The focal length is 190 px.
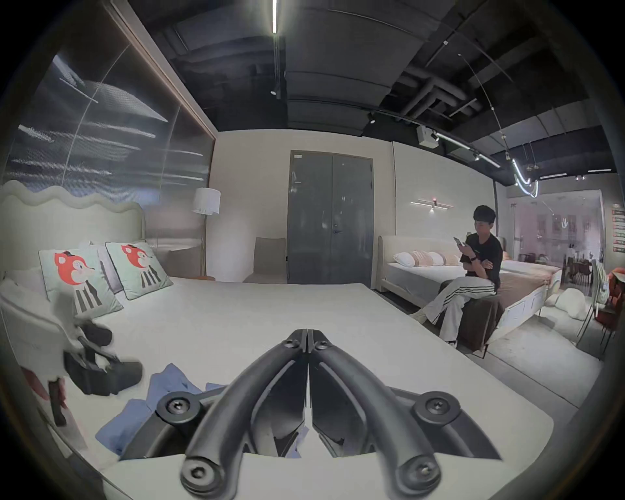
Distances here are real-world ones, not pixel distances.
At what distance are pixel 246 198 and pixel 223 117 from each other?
179.7 cm

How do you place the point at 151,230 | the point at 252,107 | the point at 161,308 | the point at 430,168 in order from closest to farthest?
the point at 161,308
the point at 151,230
the point at 252,107
the point at 430,168

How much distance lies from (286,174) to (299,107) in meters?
1.109

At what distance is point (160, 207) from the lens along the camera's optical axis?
157.2cm

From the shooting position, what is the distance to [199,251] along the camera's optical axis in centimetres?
254.0

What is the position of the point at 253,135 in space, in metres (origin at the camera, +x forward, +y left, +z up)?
(2.725, 1.023, 2.007)

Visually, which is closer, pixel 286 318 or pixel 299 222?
pixel 286 318

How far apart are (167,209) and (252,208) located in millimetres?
1336

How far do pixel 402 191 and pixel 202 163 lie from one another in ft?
11.479

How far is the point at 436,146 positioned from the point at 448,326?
395.5cm

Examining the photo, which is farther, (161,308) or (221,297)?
(221,297)

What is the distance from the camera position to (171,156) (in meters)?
1.610

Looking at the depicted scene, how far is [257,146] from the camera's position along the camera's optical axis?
2748 millimetres

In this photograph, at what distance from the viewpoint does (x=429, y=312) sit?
4.006ft

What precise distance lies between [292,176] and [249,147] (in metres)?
0.940

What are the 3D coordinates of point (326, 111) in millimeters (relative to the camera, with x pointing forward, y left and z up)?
(2285, -215, 2119)

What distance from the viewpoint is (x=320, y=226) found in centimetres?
296.2

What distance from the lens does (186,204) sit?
2.129m

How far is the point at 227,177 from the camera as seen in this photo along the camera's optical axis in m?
2.724

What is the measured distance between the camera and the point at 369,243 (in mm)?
3083

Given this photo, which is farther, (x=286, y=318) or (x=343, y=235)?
(x=343, y=235)

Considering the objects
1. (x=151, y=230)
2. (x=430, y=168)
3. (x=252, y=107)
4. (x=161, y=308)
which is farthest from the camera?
(x=430, y=168)

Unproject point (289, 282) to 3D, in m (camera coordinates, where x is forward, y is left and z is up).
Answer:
(2.944, 0.370, -0.501)
